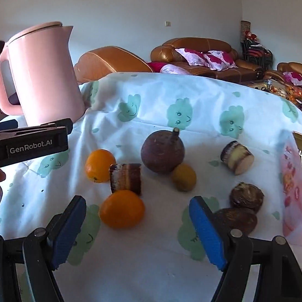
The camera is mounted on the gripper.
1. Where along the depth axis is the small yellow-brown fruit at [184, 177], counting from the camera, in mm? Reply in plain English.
Looking through the camera, the small yellow-brown fruit at [184, 177] is about 166 mm away.
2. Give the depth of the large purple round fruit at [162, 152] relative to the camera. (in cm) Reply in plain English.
The distance between the lens and the large purple round fruit at [162, 152] is 17.2 cm.
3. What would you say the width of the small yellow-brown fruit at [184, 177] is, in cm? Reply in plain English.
The true width of the small yellow-brown fruit at [184, 177] is 2.8 cm.
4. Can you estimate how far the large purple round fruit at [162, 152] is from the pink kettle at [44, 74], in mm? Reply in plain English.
From the pink kettle at [44, 74] to the large purple round fruit at [162, 152] it is 253 mm.
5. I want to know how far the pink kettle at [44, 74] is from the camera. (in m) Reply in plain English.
The pink kettle at [44, 74] lies at roughly 0.249 m from the camera.
